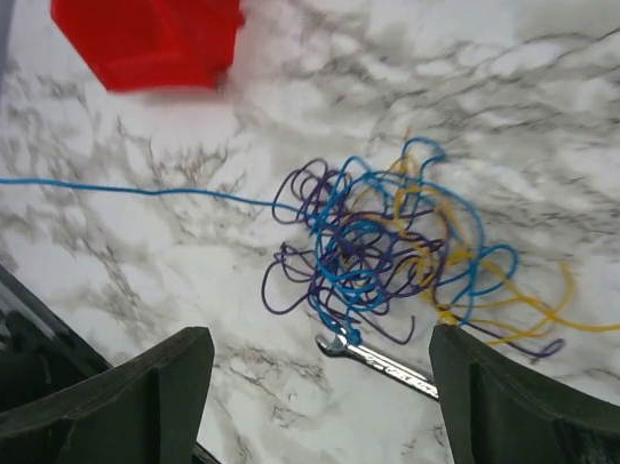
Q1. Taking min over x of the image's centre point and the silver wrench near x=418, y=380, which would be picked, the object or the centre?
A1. the centre

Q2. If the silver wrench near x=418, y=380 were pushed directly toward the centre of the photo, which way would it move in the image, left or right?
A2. left

